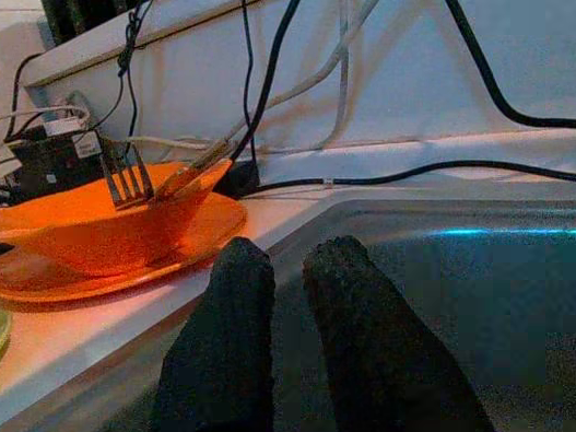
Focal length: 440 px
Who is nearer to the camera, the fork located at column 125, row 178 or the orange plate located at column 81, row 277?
fork
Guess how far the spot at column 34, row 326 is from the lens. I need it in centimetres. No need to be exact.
28
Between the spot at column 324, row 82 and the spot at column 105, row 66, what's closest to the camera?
spot at column 324, row 82
